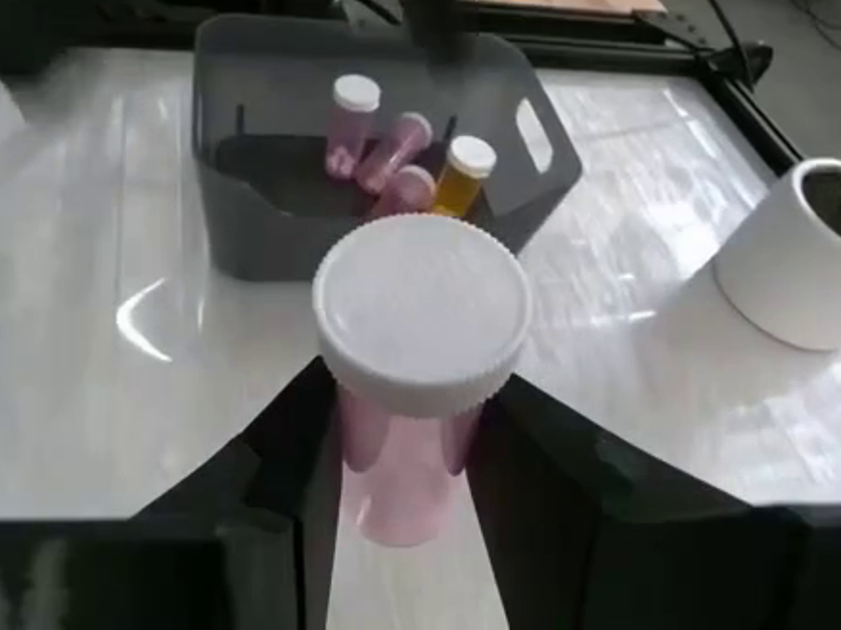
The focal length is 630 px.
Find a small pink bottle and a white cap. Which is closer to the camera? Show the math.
Small pink bottle: at (353, 92), depth ~ 34.3 cm
White cap: at (422, 292), depth ~ 7.2 cm
Depths: 7.2 < 34.3
Closer to the camera: white cap
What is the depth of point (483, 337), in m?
0.07
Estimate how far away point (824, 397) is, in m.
0.34
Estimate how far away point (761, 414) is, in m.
0.33
